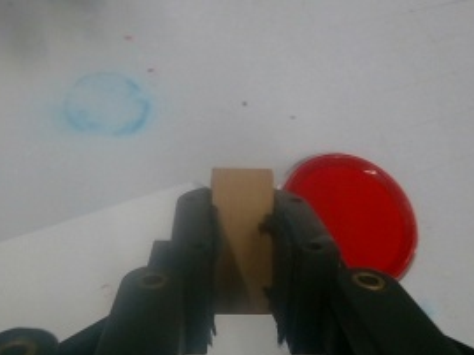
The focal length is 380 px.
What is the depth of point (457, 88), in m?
0.263
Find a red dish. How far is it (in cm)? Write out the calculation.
Location: (353, 217)
Edge pixels: (318, 155), (408, 269)
Size in pixels = √((408 − 318)² + (269 − 155)²) = 145 px
Real size ≈ 7.5 cm
Distance = focal length × real size ÷ size in pixels = 380 × 7.5 ÷ 145 = 19.7 cm
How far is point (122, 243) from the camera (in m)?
0.194
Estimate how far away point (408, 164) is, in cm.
23.5
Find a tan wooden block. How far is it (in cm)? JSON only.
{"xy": [241, 225], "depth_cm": 9.5}
